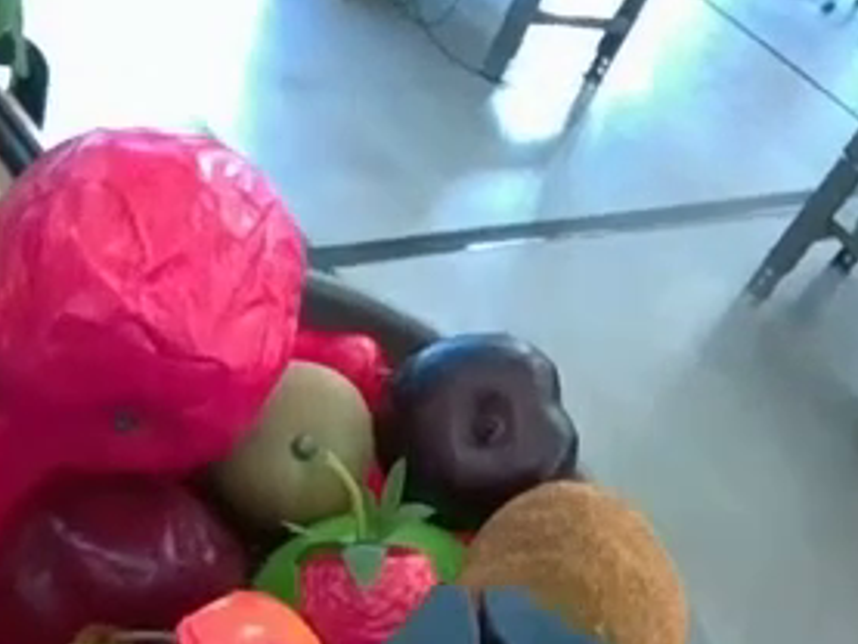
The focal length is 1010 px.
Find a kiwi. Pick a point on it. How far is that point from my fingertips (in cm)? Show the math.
Where the fingertips would meet: at (499, 639), depth ~ 10.9 cm
Kiwi: at (568, 546), depth ~ 22.2 cm
Ahead = object depth - fingertip depth = 22.2 - 10.9 = 11.3 cm
Right of the fingertips ~ 2.6 cm
Down from the fingertips ~ -0.1 cm
Distance = sqrt(ahead**2 + right**2 + down**2) = sqrt(11.3**2 + 2.6**2 + (-0.1)**2) = 11.6 cm
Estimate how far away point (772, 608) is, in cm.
206.5
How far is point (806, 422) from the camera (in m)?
2.615
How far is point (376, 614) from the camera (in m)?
0.231
